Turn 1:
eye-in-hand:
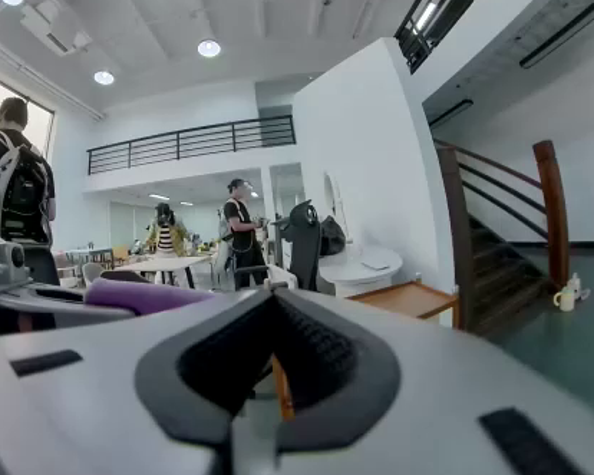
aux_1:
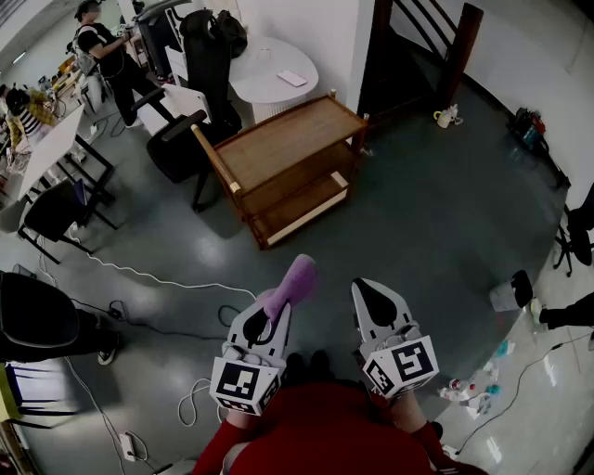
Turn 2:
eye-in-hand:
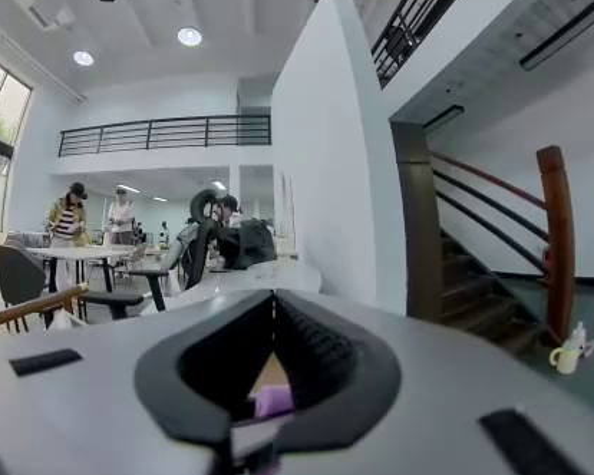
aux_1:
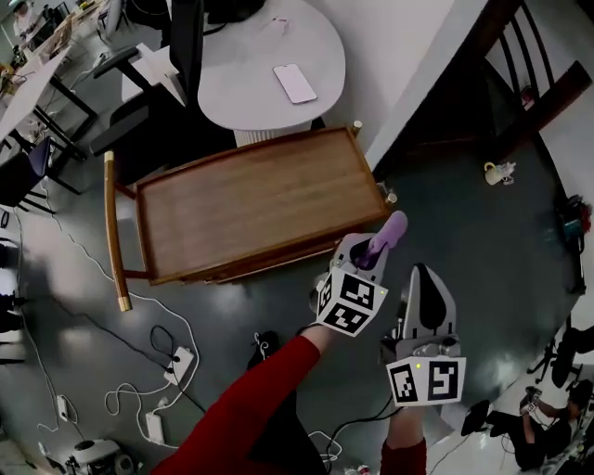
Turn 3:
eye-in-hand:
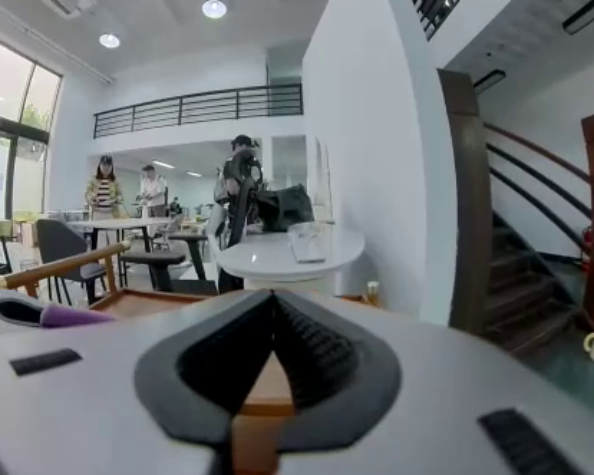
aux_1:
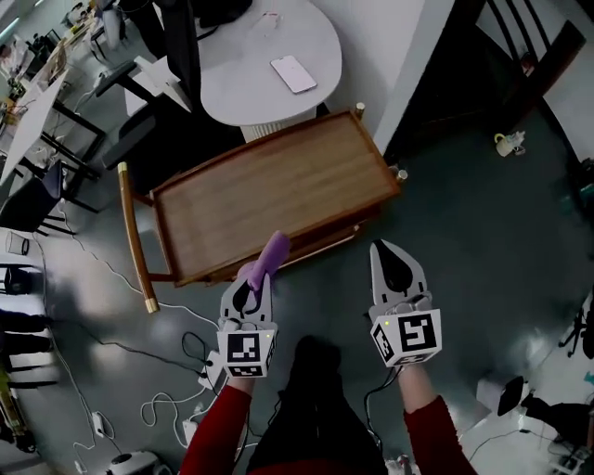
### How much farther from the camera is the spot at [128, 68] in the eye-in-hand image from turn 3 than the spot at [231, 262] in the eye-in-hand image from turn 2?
8.7 feet

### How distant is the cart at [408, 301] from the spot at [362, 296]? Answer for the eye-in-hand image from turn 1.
0.6 feet

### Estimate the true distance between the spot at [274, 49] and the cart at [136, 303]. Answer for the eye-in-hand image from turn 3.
18.8 feet

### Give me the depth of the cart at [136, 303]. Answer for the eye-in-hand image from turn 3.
1.5 feet

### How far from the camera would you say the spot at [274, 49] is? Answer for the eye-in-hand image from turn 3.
12.8 feet

